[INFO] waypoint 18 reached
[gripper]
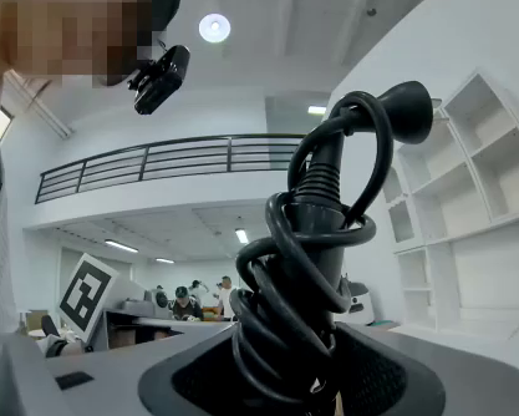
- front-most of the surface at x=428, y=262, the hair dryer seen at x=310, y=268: The hair dryer seen at x=310, y=268.
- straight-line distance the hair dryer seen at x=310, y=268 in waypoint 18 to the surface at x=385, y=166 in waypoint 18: 0.07 metres.
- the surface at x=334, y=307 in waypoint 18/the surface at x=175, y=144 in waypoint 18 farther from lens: The surface at x=175, y=144 in waypoint 18.
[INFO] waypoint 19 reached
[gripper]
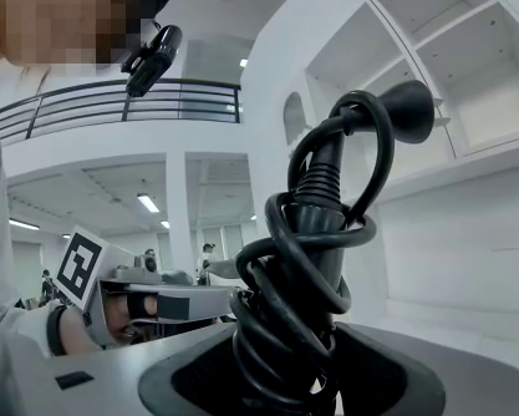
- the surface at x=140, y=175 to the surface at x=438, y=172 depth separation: 2.29 metres.
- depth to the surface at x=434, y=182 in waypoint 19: 0.39 metres.
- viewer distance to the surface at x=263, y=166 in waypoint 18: 2.96 metres.
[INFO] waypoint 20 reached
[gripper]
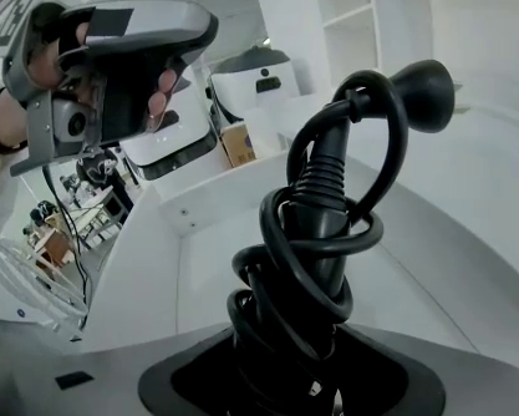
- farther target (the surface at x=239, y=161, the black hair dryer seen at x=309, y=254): The surface at x=239, y=161.
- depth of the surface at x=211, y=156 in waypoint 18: 2.95 metres.
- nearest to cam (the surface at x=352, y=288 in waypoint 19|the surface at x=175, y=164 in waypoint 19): The surface at x=352, y=288 in waypoint 19.
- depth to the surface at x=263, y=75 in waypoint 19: 1.64 metres.
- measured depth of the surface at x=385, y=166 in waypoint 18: 0.08 metres.
